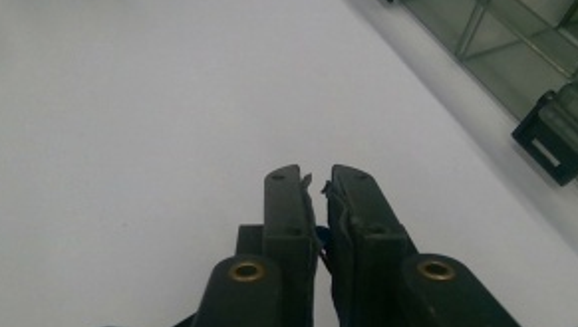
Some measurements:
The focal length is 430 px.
Q1. For the spot at column 414, row 102 and the spot at column 2, row 310, whose distance to the camera is larger? Reply in plain English.
A1. Farther: the spot at column 414, row 102

Q2. What is the depth separation between the spot at column 354, row 310 and the spot at column 66, row 199, the farther of the two (mm)? Reply in plain English.
A2. Roughly 77 millimetres farther from the camera.

Q3. what depth is the spot at column 98, row 201 at
Answer in mm. Reply in plain English.
A3. The camera is 153 millimetres from the spot at column 98, row 201.

Q4. Give me the range from the camera to the spot at column 271, row 46. Answer in mm. Reply in plain English.
A4. The spot at column 271, row 46 sits about 203 millimetres away.

